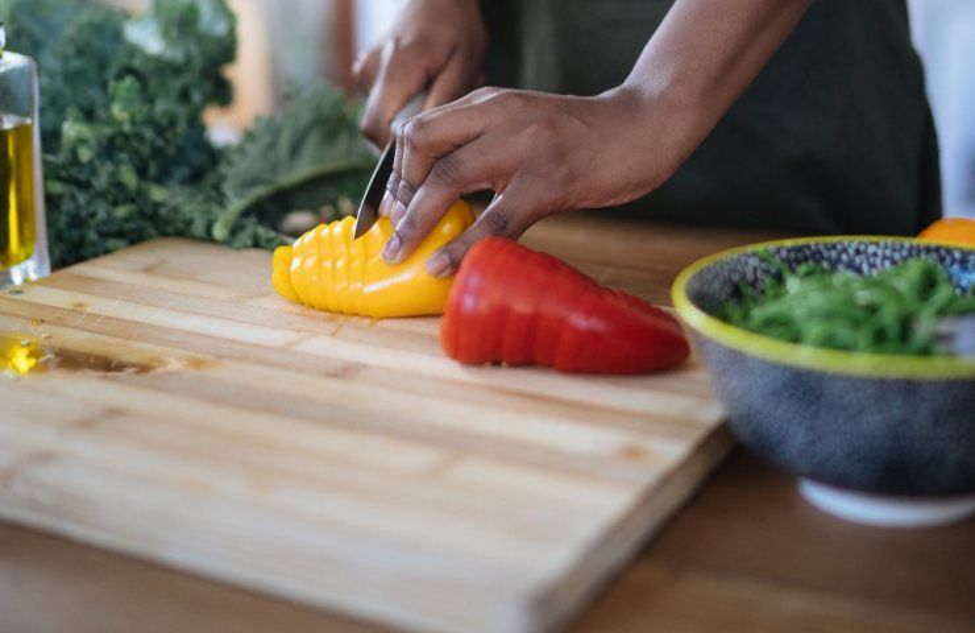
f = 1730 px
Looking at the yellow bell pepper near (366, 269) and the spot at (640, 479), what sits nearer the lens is the spot at (640, 479).
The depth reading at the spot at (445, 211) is 32 in.
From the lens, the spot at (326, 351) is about 31 in away.
